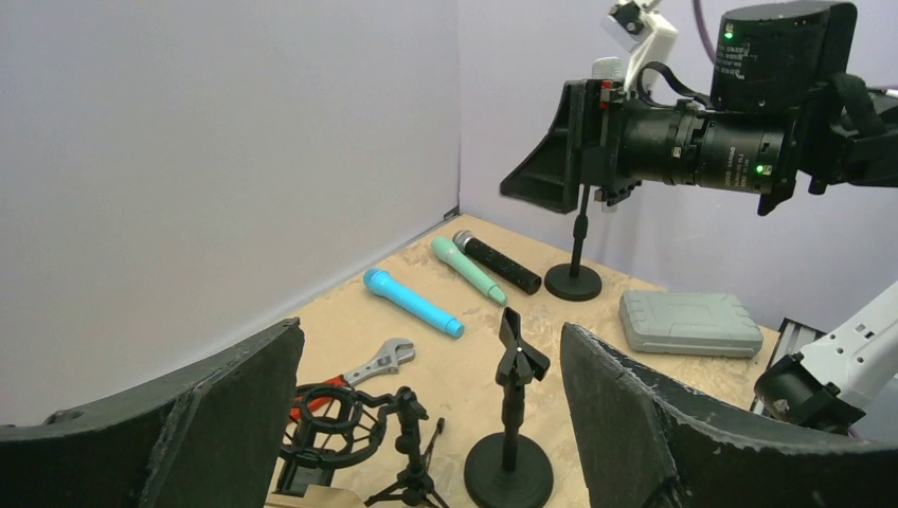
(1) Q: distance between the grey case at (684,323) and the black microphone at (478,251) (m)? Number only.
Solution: 0.406
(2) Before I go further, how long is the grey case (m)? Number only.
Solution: 0.205
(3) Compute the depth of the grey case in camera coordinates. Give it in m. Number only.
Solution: 0.723
